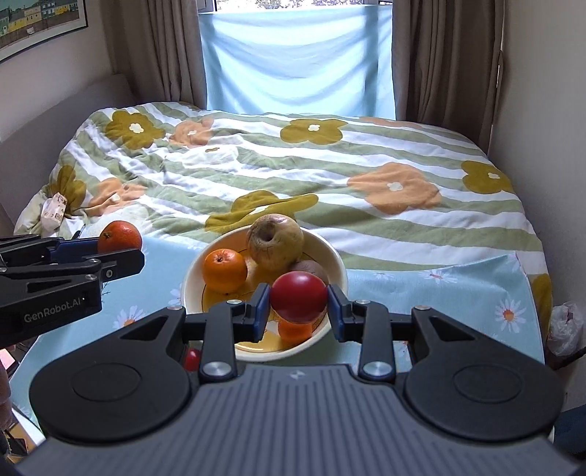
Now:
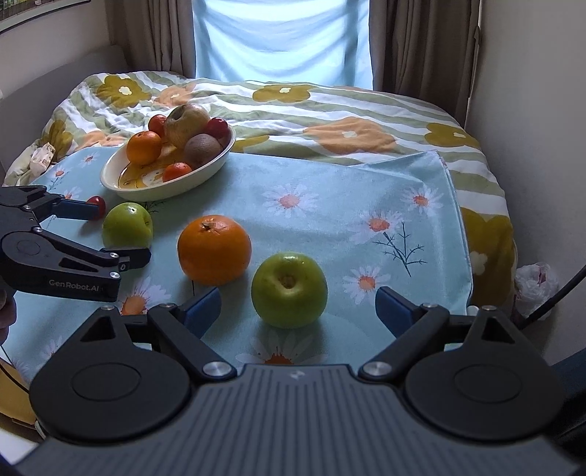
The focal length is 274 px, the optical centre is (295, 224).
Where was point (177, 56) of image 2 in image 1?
[187, 85]
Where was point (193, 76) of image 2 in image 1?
[205, 106]
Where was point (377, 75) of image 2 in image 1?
[400, 103]
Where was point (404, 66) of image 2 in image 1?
[429, 93]
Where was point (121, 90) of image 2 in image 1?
[132, 127]
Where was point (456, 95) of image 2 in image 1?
[480, 122]
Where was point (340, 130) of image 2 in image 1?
[385, 181]
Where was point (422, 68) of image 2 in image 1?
[446, 95]
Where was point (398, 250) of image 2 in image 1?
hidden
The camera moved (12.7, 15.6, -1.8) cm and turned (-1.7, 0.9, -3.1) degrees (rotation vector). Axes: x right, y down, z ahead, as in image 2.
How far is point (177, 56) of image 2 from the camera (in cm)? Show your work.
Same point in image 1: (187, 85)
Lens distortion: too large to triangulate
Estimated depth ≈ 137.9 cm
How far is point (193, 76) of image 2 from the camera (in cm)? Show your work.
Same point in image 1: (205, 106)
Lens distortion: too large to triangulate
Estimated depth ≈ 152.6 cm
